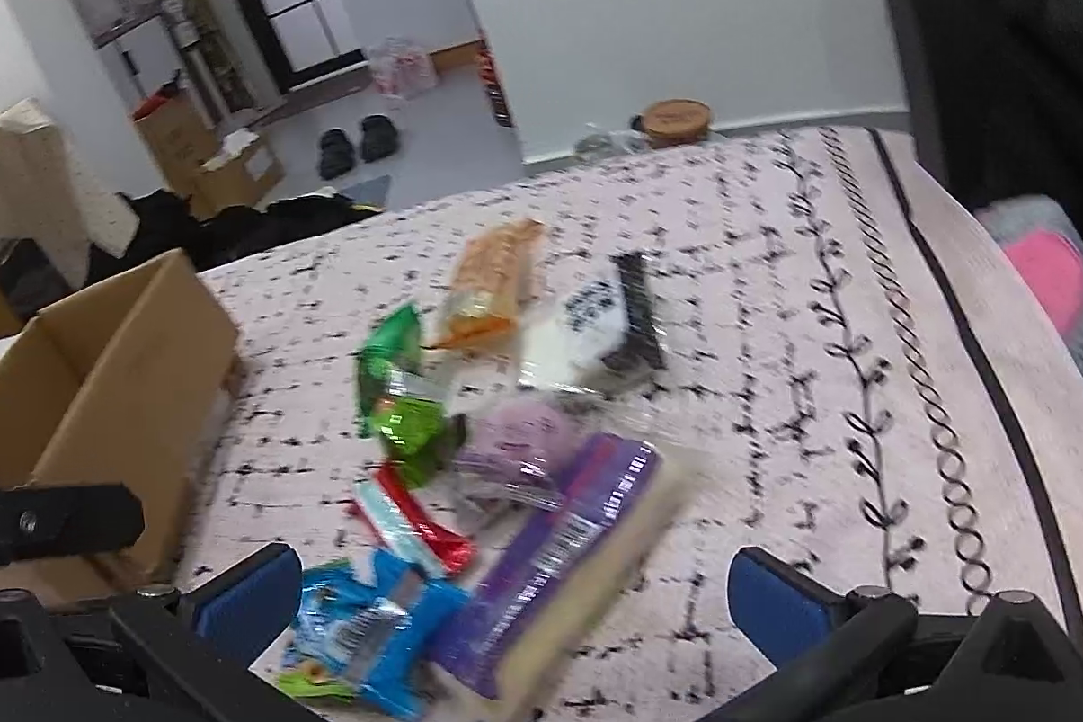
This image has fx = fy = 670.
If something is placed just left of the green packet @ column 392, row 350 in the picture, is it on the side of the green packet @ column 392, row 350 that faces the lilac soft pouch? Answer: no
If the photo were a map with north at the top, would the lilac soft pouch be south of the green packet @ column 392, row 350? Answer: yes
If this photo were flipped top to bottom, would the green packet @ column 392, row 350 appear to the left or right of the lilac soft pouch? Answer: left
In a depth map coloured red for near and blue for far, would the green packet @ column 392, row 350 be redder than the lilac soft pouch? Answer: no
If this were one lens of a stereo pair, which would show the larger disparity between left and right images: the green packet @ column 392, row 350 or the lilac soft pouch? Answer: the lilac soft pouch
